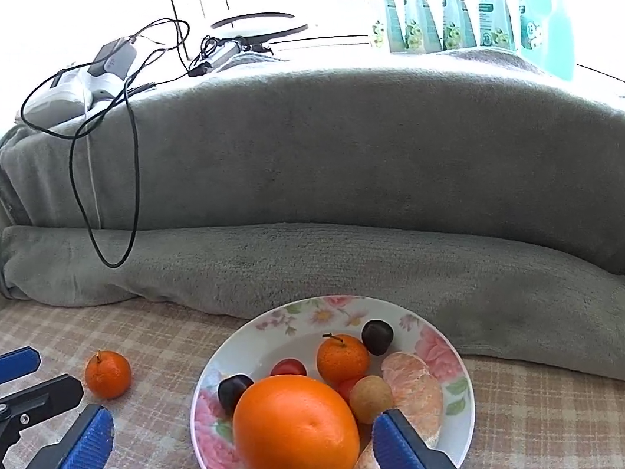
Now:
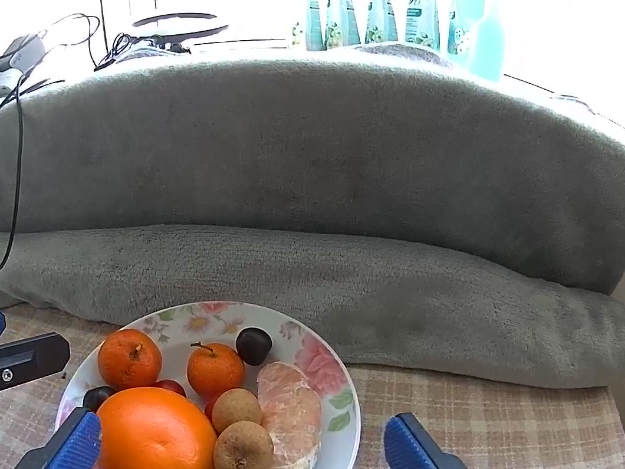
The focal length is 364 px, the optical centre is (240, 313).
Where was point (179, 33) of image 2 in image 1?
[262, 34]
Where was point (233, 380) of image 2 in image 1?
[361, 368]
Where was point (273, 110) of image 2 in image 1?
[388, 117]
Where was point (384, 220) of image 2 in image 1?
[489, 220]
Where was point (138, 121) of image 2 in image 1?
[259, 126]
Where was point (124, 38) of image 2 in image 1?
[211, 41]
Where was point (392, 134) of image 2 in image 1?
[494, 140]
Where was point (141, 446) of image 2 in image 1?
[292, 427]
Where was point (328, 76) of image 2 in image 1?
[436, 86]
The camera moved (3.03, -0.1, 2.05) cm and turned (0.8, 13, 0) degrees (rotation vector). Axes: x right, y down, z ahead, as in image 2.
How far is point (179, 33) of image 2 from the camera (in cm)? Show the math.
Match in image 1: (262, 34)
Lens distortion: too large to triangulate
Estimated depth ≈ 52.4 cm
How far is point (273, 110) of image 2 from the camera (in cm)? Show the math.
Match in image 1: (388, 117)
Lens distortion: too large to triangulate
Estimated depth ≈ 20.3 cm
